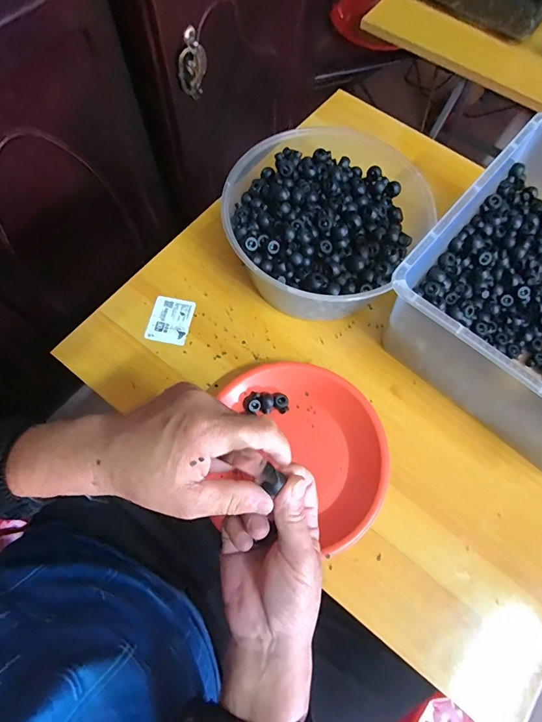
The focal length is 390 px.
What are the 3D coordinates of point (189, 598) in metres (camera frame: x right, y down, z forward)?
(-0.089, 0.258, 0.425)

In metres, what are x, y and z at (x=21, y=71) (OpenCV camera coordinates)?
(-0.264, -0.306, 0.414)

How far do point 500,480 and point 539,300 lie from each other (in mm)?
217

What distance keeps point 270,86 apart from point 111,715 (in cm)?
81.9

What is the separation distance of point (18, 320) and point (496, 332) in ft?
2.586

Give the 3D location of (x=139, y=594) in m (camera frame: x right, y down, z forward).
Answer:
(-0.123, 0.218, 0.365)

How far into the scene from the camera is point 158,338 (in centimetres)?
46.8

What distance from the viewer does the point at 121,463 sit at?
0.265 meters

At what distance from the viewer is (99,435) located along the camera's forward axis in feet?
0.932

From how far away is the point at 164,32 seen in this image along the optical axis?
0.473m

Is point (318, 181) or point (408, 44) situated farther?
point (408, 44)

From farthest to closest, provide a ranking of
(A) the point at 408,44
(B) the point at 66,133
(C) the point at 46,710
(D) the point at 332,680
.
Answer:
(A) the point at 408,44
(B) the point at 66,133
(D) the point at 332,680
(C) the point at 46,710

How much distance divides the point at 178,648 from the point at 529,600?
0.332 metres

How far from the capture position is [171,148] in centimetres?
63.2

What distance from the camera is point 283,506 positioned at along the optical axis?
282 mm

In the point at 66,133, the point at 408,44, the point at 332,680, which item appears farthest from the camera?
the point at 408,44

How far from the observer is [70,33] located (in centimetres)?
42.6

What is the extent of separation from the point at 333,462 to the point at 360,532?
0.239 feet

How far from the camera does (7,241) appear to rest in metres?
0.599

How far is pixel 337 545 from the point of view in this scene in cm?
37.2

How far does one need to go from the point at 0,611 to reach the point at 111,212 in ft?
2.015

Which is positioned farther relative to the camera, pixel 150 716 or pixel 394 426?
pixel 394 426

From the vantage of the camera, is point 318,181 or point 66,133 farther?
point 66,133
